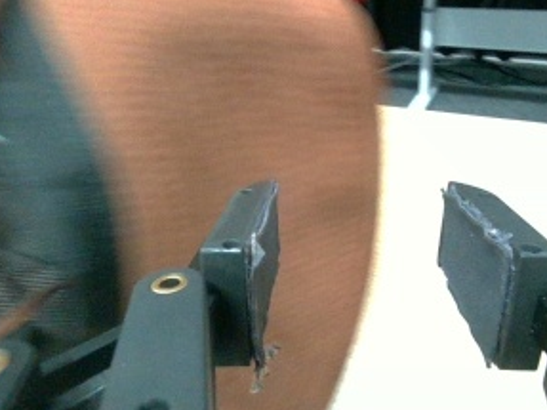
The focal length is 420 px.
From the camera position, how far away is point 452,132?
49.3 centimetres

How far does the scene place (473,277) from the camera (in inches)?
3.23

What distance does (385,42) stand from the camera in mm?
2058

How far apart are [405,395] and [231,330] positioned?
0.240 m

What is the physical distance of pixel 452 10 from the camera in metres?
1.505

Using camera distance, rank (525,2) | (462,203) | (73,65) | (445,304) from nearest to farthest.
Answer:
(462,203) < (73,65) < (445,304) < (525,2)

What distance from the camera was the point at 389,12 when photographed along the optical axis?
1.947 metres

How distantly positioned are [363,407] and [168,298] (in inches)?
9.72

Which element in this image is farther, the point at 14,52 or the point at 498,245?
the point at 14,52

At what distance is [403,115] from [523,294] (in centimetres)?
51.4

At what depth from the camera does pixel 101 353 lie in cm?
6.8

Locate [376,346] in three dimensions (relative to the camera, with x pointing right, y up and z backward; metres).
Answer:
(0.076, -0.104, -0.299)

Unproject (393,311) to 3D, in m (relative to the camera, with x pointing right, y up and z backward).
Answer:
(0.095, -0.084, -0.319)

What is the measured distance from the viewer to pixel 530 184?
1.310 ft

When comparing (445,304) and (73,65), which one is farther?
(445,304)

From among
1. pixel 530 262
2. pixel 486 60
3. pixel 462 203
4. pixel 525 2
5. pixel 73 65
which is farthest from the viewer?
pixel 486 60

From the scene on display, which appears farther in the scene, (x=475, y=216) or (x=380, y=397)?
(x=380, y=397)

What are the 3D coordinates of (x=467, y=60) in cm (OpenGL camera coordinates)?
(97.3, 72.7, -196.1)

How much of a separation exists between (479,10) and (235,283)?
5.771ft

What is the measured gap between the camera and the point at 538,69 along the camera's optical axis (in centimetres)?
179.3

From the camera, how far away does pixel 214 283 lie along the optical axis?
7.1 cm
